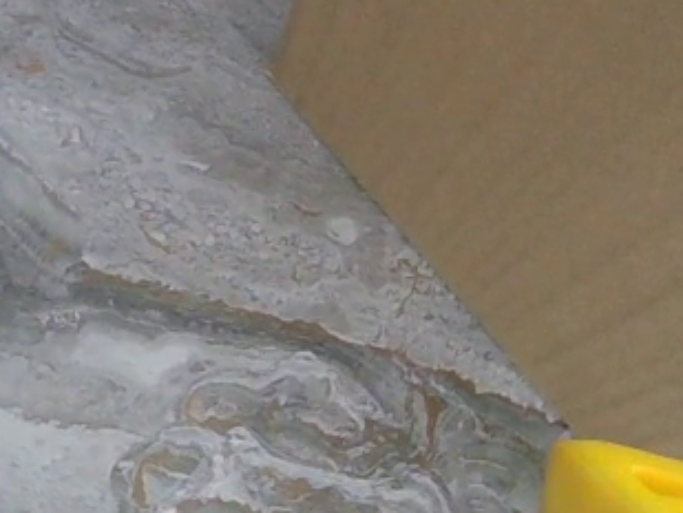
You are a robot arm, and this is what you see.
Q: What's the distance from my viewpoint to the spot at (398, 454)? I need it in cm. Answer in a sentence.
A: The estimated depth of the spot at (398, 454) from the camera is 27.2 cm.
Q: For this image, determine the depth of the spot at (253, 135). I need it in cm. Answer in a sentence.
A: The distance from the camera to the spot at (253, 135) is 29.8 cm.
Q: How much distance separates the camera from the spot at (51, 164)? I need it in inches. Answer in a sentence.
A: Looking through the camera, the spot at (51, 164) is about 10.8 in away.
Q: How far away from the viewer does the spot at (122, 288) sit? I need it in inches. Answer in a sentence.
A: The z-distance from the camera to the spot at (122, 288) is 10.5 in.
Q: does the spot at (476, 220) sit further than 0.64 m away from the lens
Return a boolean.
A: false
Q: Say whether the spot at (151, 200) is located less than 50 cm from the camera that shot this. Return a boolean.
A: true
